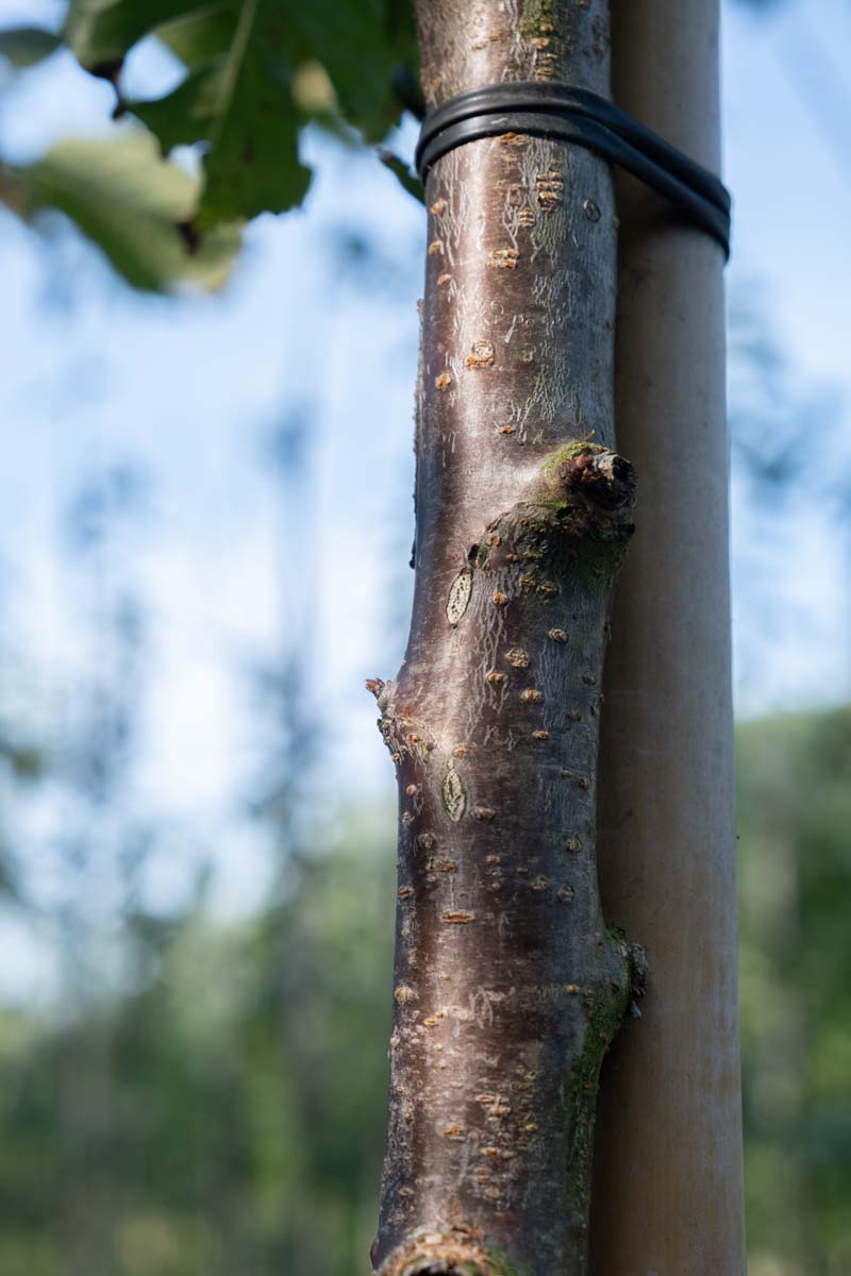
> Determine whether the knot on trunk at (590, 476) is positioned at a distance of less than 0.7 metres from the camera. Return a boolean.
True
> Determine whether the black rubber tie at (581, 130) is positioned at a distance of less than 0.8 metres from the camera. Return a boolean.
True
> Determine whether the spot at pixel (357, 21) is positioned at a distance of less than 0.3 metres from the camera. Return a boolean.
False
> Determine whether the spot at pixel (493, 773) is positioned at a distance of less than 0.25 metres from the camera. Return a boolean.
False
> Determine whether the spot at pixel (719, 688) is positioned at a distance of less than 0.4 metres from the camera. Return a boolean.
False
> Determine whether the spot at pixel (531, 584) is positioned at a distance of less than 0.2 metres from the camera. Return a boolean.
False
